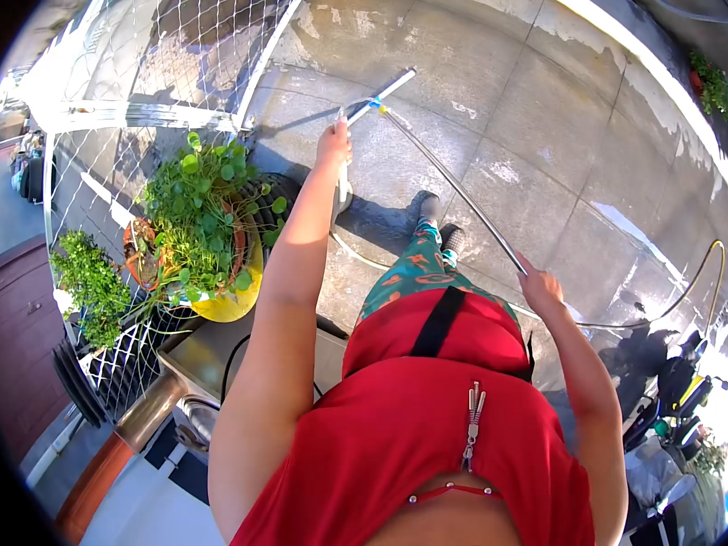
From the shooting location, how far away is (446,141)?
1.129 metres

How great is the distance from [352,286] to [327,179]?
102.8 centimetres

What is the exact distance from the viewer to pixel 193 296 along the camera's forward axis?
2.376 ft

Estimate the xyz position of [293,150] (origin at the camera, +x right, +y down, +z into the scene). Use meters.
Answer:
(-0.368, -0.610, 1.286)

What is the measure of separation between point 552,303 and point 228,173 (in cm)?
85.8

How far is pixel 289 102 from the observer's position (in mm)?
1205

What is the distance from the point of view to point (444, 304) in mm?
382

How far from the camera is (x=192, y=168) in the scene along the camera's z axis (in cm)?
63.5

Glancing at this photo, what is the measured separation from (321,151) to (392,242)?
945 mm

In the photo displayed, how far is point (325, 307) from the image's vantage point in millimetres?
1536

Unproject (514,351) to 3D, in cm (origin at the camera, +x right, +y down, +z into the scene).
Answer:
(19.4, 10.6, 31.9)

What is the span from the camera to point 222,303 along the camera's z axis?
0.992 metres

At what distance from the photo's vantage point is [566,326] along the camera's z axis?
0.378 m

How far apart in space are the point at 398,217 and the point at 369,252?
0.225 metres

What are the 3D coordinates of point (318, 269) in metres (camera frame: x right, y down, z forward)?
(-0.069, -0.005, 0.417)

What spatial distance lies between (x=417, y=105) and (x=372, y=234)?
661mm

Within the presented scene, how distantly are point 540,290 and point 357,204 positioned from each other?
991mm

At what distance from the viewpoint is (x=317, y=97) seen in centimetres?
116.9
